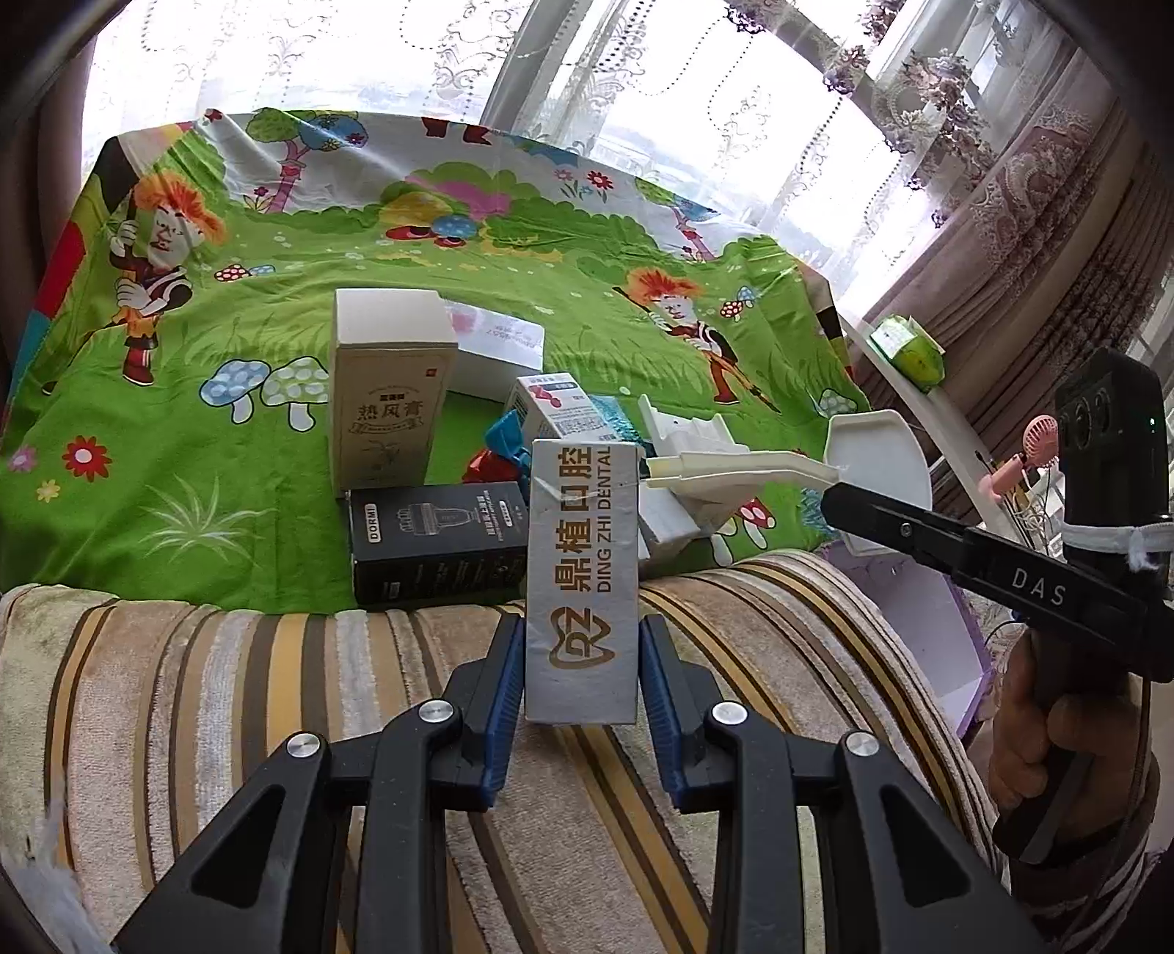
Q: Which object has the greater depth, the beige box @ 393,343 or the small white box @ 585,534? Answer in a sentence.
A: Comparing the beige box @ 393,343 with the small white box @ 585,534, the object at greater depth is the beige box.
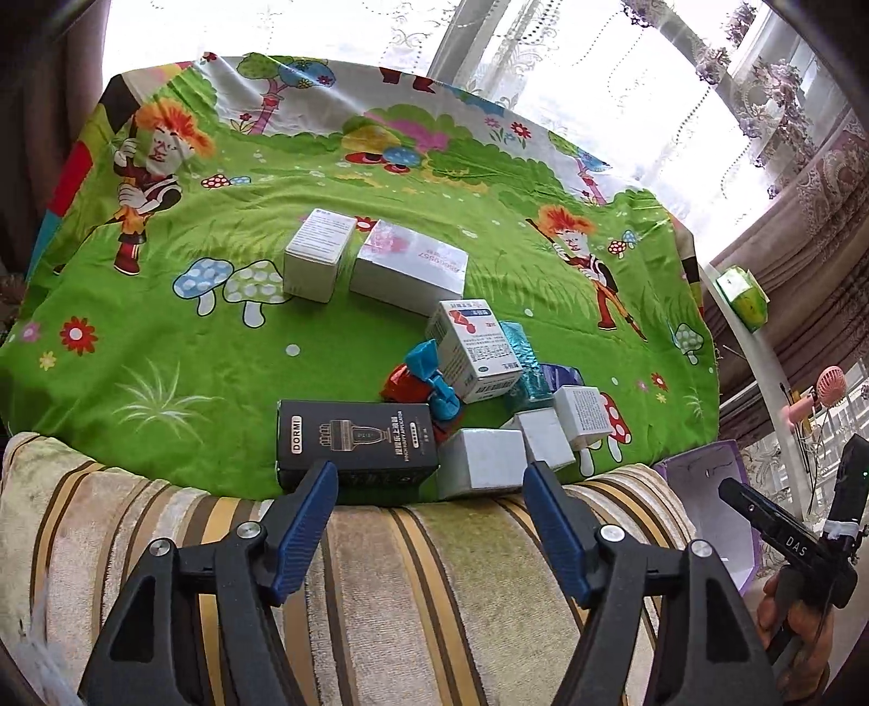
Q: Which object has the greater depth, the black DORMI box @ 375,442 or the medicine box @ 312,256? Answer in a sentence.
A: Comparing the black DORMI box @ 375,442 with the medicine box @ 312,256, the object at greater depth is the medicine box.
